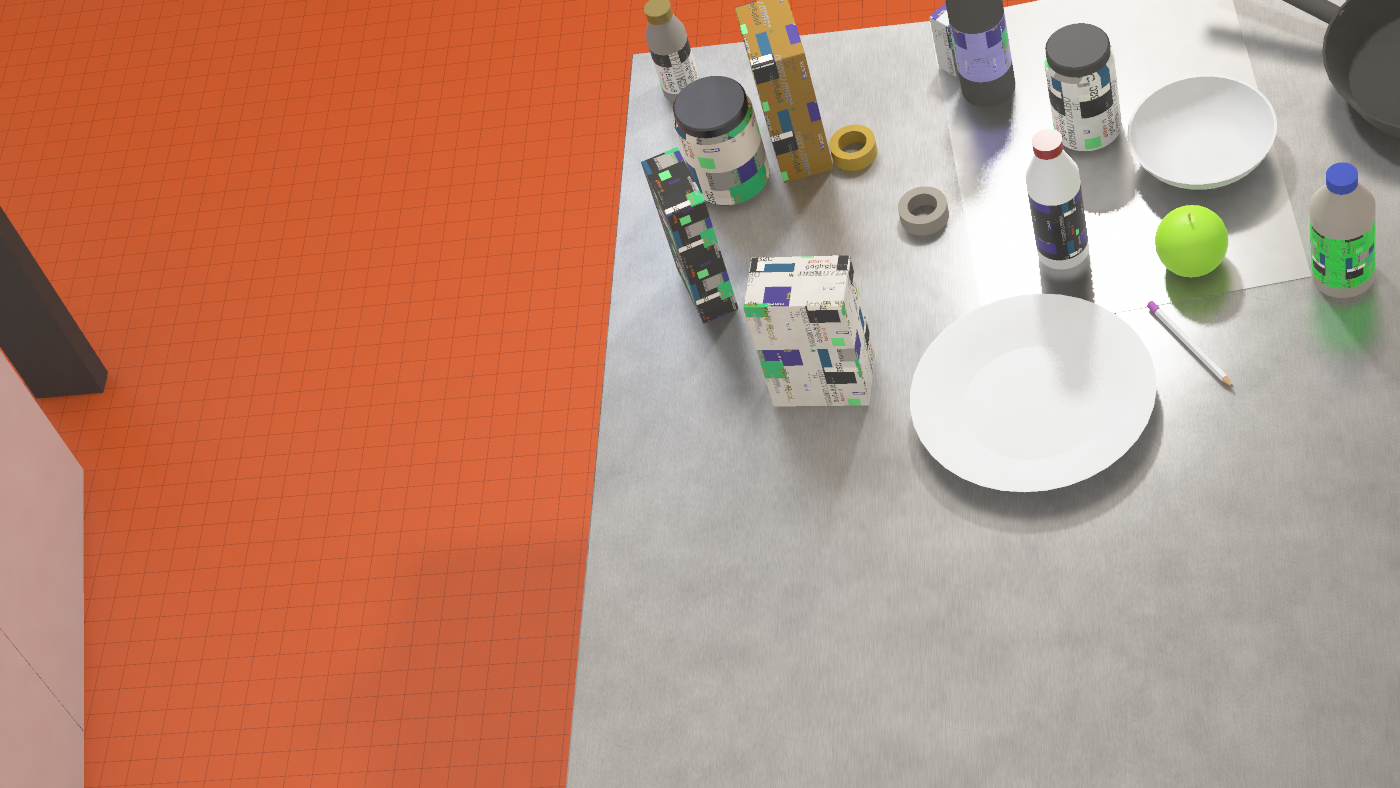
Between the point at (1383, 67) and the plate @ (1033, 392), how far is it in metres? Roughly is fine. 0.5
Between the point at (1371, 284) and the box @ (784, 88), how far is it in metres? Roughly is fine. 0.6
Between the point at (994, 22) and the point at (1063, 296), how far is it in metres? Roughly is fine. 0.3
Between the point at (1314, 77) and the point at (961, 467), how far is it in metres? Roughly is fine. 0.6
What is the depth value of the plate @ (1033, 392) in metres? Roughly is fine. 2.6
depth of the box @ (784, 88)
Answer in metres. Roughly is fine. 2.7
